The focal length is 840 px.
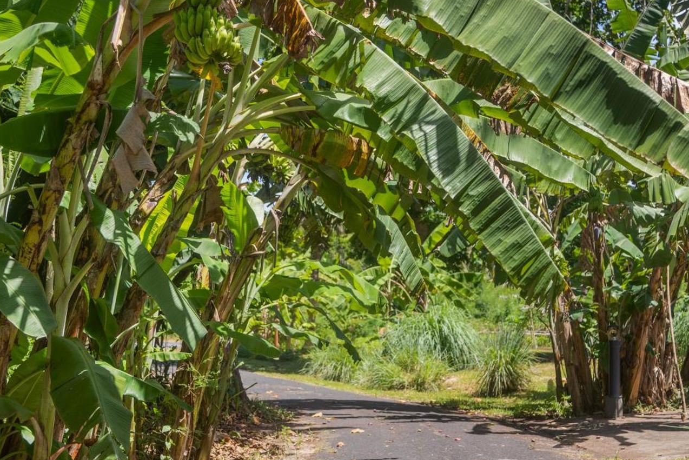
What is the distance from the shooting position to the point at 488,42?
4.18m

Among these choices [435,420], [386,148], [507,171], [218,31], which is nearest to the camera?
[218,31]

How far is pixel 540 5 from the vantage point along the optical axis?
432 centimetres

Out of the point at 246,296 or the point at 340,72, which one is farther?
the point at 246,296

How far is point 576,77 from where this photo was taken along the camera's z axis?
13.8 ft

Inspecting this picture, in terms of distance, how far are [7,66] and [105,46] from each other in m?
0.55

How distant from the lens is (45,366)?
14.6 feet

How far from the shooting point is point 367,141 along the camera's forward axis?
18.2 ft

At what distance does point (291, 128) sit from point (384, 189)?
1.02m

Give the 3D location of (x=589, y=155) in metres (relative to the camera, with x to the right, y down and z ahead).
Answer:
(1.77, -0.54, 6.05)

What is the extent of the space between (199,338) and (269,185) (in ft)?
37.5

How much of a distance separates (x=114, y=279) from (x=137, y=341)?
1517mm

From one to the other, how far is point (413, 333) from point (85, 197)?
15.9 meters

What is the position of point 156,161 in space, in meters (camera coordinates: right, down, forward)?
(-1.45, -0.53, 6.49)

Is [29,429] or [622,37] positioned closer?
[29,429]

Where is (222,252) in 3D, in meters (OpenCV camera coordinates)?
(-0.81, 0.15, 5.57)

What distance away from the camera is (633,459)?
408 inches

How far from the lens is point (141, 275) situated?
428cm

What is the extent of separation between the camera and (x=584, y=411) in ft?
44.9

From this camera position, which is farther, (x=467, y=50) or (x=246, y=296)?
(x=246, y=296)

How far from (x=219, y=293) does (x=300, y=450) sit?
4.41m

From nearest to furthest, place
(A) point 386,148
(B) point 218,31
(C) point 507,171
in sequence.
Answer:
(B) point 218,31 → (A) point 386,148 → (C) point 507,171

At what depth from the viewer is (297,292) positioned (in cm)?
777
